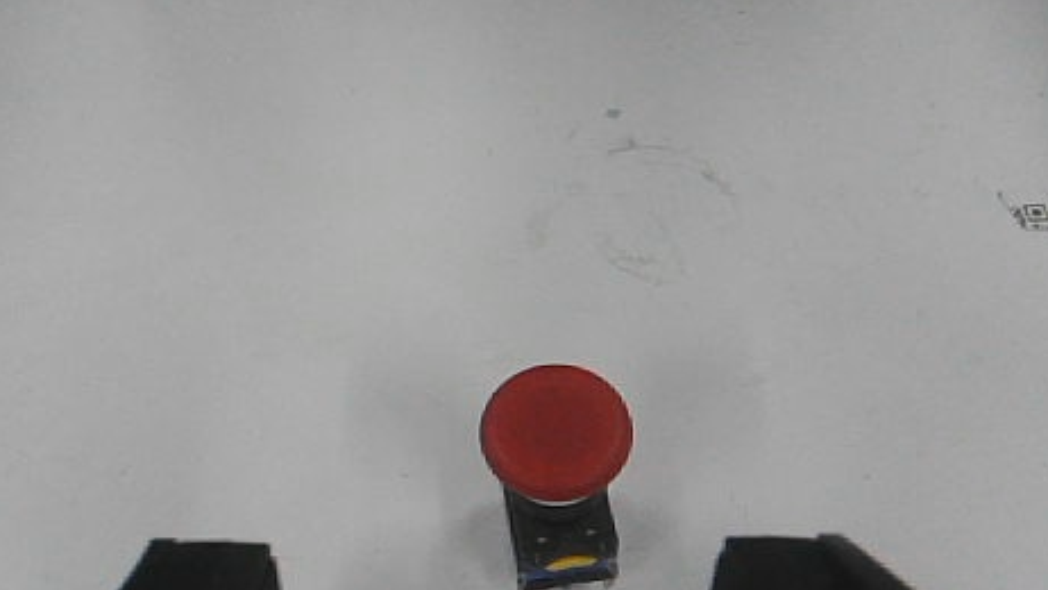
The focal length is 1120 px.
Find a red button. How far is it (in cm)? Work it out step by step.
Location: (556, 434)
Edges: (482, 433), (631, 433)
Apparent size = 631 - 482 = 149 px
True size: about 3.8 cm
Distance from the camera = focal length * true size / apparent size = 1120 * 3.8 / 149 = 28.6 cm
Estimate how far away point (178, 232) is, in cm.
41.4
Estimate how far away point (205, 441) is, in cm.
36.7
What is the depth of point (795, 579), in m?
0.102
